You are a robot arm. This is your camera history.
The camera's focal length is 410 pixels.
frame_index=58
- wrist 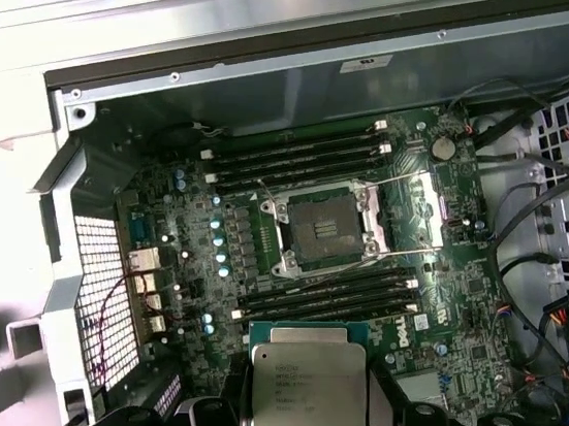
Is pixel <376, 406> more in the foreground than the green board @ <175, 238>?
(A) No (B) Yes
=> B
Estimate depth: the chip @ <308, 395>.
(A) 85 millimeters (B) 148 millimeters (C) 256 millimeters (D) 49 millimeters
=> B
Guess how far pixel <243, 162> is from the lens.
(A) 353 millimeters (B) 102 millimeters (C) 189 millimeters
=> A
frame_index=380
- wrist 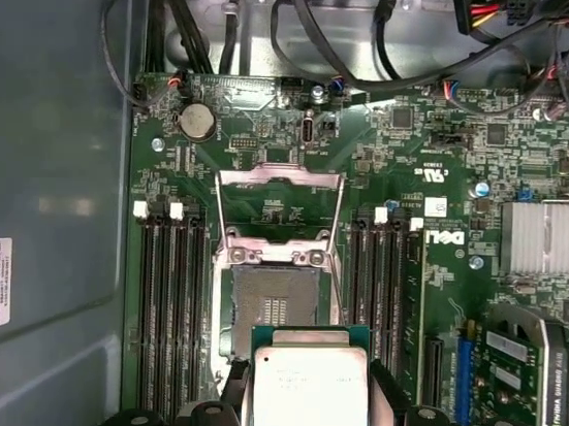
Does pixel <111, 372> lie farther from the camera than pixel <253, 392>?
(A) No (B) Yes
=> B
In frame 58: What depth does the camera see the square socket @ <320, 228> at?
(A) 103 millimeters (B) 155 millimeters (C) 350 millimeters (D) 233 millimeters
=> C
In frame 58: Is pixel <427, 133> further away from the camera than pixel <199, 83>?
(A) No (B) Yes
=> B
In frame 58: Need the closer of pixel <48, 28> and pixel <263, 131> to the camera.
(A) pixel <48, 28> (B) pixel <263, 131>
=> A
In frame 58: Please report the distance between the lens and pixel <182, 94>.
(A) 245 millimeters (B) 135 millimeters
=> A
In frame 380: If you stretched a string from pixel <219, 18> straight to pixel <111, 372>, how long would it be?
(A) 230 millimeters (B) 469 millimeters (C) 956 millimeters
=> A
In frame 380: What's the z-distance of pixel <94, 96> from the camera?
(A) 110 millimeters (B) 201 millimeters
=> B
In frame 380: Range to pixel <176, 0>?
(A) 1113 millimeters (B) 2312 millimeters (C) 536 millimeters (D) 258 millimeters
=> D
